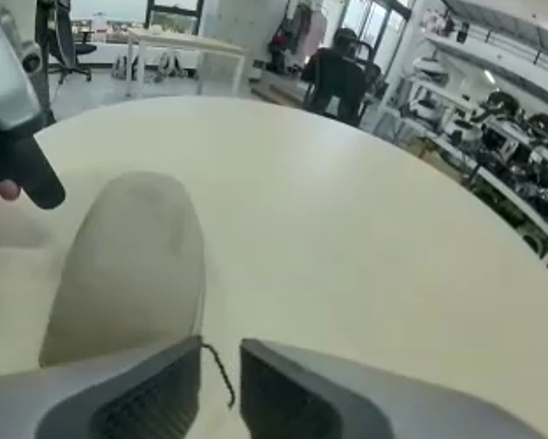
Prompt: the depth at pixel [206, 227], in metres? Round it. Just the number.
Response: 0.24

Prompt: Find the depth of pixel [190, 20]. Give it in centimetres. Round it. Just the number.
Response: 381

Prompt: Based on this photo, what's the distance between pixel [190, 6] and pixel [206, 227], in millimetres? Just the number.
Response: 5186

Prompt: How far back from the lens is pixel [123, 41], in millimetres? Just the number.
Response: 3309

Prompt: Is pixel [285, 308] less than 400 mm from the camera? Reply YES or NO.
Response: YES

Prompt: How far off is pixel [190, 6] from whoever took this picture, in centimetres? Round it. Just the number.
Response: 364

